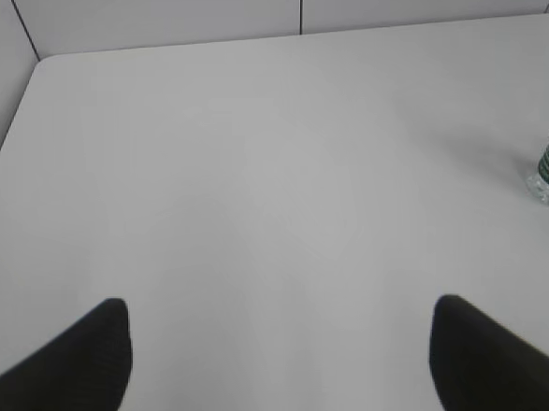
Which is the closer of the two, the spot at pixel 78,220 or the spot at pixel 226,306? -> The spot at pixel 226,306 is nearer the lens.
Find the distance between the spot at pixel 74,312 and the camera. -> 16.1 inches.
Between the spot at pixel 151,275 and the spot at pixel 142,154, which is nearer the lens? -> The spot at pixel 151,275 is in front.
